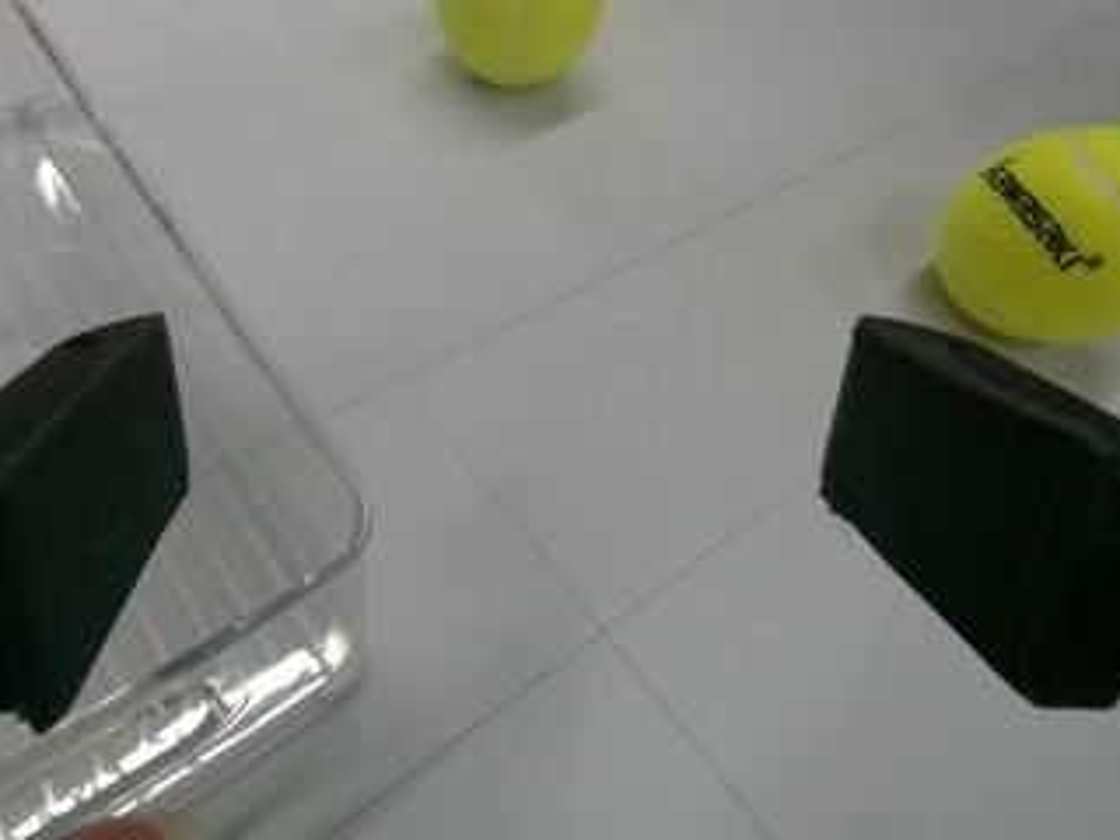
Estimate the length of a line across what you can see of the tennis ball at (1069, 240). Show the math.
Actual size ≈ 6.4 cm
Endpoints: (1069, 127), (1069, 341)
Size in pixels = 341 - 127 = 214 px
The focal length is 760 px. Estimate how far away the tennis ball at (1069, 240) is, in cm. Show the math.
Distance from the camera = focal length * actual size / size in pixels = 760 * 6.4 / 214 = 22.7 cm
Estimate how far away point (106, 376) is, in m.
0.08
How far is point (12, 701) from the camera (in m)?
0.07
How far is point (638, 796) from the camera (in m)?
0.17
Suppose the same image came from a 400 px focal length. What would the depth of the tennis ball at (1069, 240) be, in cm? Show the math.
Distance from the camera = focal length * actual size / size in pixels = 400 * 6.4 / 214 = 12.0 cm
